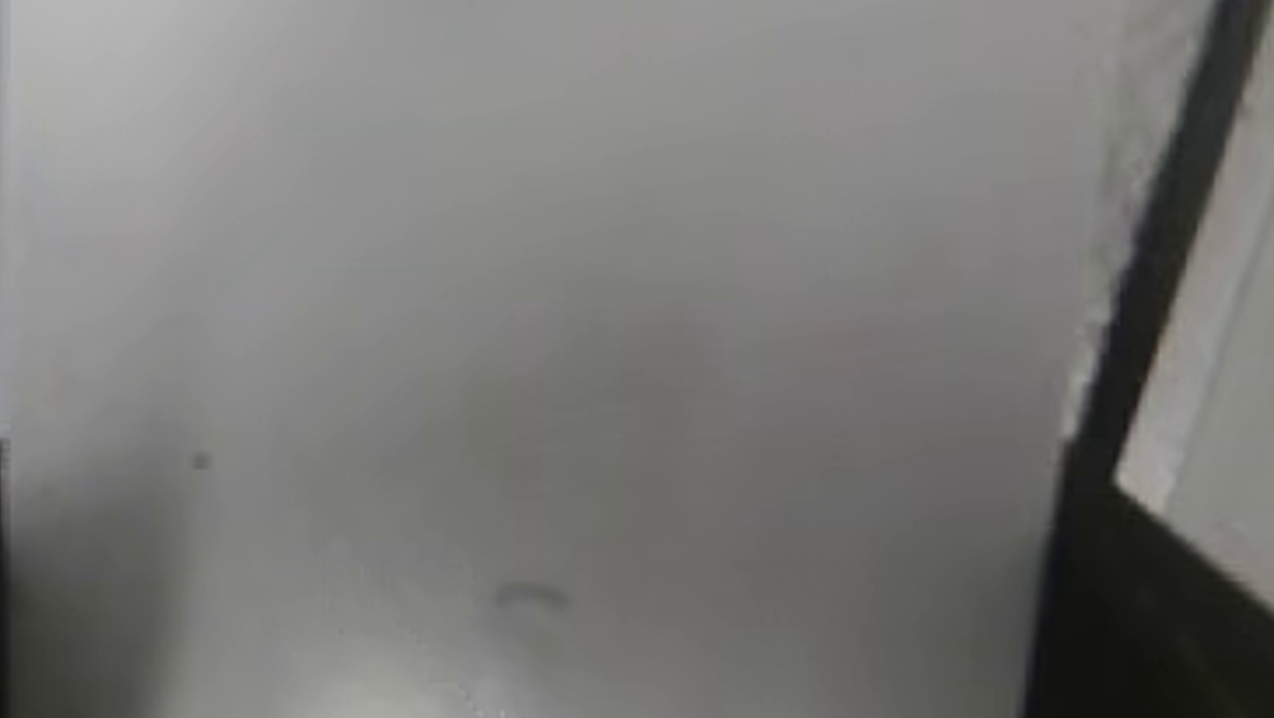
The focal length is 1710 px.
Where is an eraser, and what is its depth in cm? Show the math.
Pixel: (551, 211)
Edge pixels: (15, 320), (1076, 320)
Span in the image = 1076 − 15 = 1061 px
Physical span ≈ 5.9 cm
Distance from the camera = focal length × physical span ÷ span in the image = 1710 × 5.9 ÷ 1061 = 9.5 cm
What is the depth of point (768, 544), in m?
0.097
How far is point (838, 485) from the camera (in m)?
0.096
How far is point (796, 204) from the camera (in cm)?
9.3
